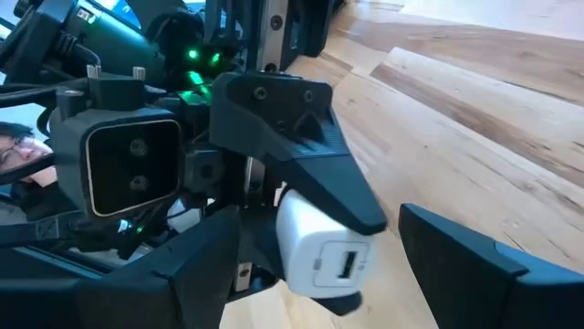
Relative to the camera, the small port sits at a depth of 96 millimeters.
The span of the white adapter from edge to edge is 35 millimeters.
